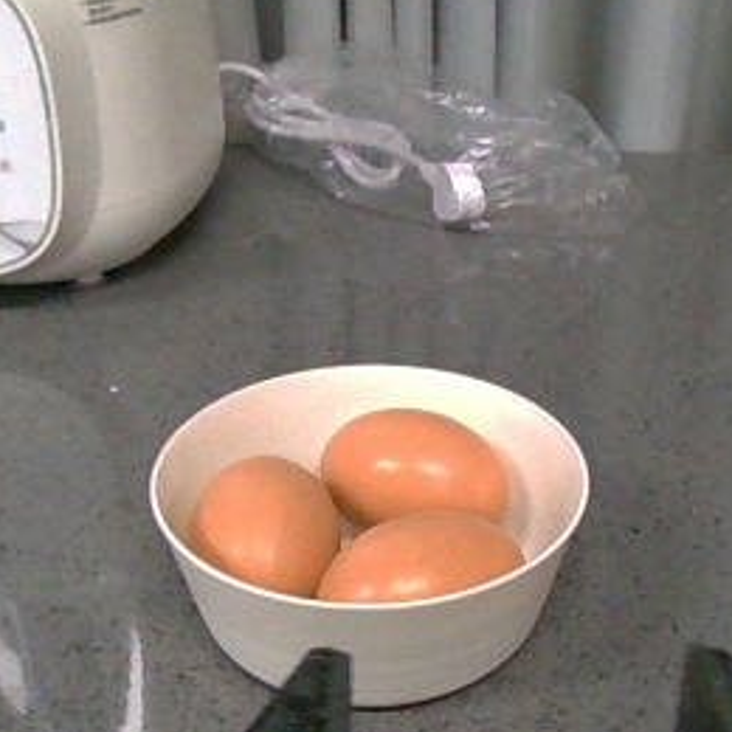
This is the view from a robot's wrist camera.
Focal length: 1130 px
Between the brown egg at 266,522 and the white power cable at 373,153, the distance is 38 cm.
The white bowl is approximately 11 cm in width.
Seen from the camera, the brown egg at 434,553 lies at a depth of 28 cm.
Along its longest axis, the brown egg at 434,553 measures 5 cm.
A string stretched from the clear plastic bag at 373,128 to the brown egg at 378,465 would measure 36 cm.
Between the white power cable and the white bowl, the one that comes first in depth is the white bowl.
